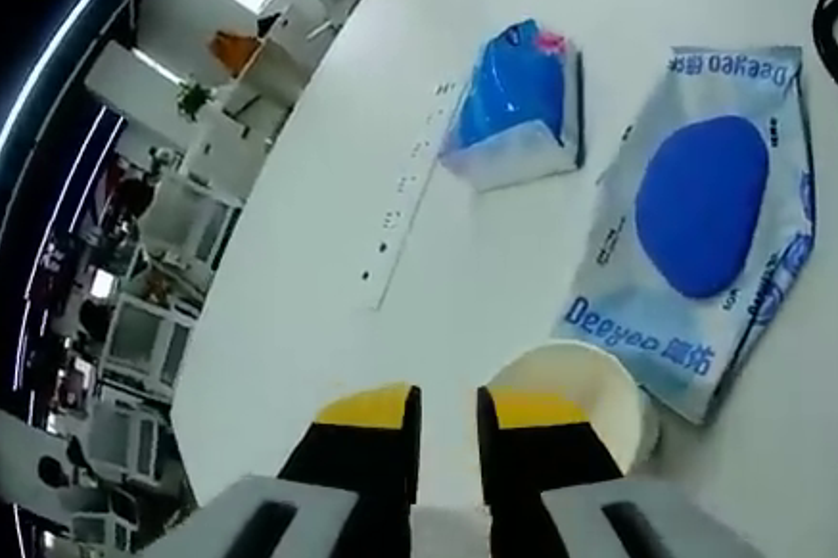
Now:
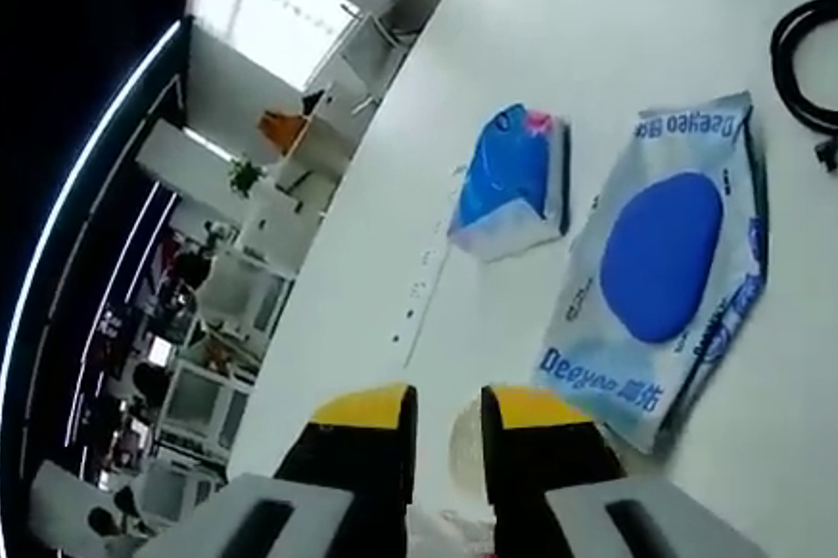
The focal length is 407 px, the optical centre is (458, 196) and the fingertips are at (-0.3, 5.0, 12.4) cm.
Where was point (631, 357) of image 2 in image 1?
[671, 312]
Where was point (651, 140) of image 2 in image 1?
[689, 77]
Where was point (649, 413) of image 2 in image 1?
[701, 377]
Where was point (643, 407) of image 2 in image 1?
[693, 370]
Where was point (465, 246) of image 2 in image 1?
[457, 171]
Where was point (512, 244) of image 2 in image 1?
[521, 172]
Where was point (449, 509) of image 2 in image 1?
[450, 492]
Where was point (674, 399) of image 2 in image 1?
[729, 363]
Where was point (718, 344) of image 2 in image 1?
[770, 303]
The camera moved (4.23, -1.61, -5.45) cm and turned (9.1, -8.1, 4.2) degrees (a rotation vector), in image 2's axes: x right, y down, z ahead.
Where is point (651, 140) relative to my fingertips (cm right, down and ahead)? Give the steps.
Same point in image 1: (689, 77)
Lens distortion: too large to triangulate
Depth ≈ 27.8 cm
Right of the camera ≈ 14.4 cm
Down from the camera ≈ -4.2 cm
Offset = (right, down, depth) − fingertips = (14.4, -4.2, 27.8) − (-0.3, 5.0, 12.4) = (14.7, -9.2, 15.4) cm
Is that point where the fingertips would close? no
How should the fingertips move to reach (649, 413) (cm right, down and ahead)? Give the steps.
Same point in image 1: (701, 377)
Lens distortion: too large to triangulate
Depth ≈ 18.1 cm
Right of the camera ≈ 10.4 cm
Down from the camera ≈ 11.9 cm
Offset = (right, down, depth) − fingertips = (10.4, 11.9, 18.1) − (-0.3, 5.0, 12.4) = (10.7, 6.9, 5.7) cm
Is that point where the fingertips would close? no
